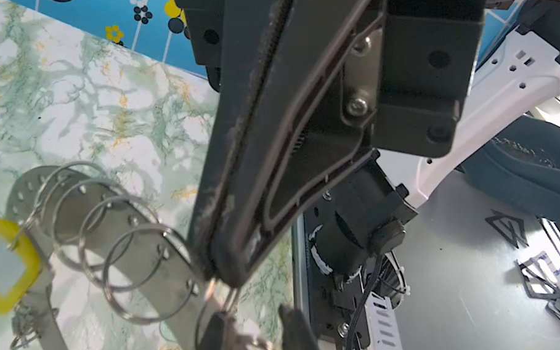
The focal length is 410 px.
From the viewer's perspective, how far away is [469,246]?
0.721 metres

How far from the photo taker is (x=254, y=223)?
0.092 meters

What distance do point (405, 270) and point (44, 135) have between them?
1.619 feet

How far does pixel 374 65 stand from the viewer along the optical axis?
12.0cm

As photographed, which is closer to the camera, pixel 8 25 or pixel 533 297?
pixel 8 25

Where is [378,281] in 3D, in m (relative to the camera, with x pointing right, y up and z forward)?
(0.124, -0.119, 0.569)

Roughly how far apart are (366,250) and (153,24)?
0.480 m

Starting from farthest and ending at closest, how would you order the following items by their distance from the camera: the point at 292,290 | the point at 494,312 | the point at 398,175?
the point at 494,312, the point at 292,290, the point at 398,175

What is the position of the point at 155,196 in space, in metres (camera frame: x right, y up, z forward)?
(-0.147, -0.020, 0.489)

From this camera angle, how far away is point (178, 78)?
0.648 meters

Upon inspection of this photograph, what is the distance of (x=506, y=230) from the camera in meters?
0.793

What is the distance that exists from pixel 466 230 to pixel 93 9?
72.4cm

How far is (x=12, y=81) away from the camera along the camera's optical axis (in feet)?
1.597

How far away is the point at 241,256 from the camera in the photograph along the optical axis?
0.299ft

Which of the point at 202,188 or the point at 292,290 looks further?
the point at 292,290

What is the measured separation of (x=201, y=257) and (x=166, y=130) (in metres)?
0.502

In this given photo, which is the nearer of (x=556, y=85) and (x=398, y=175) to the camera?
(x=556, y=85)

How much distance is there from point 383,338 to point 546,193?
0.499m

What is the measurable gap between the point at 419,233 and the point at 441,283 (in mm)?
76

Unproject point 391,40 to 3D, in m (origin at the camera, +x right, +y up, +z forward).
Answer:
(0.036, 0.041, 0.131)

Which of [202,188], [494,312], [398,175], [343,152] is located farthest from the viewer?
[494,312]

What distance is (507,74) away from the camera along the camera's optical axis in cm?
40.7

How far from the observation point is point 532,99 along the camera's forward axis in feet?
1.311
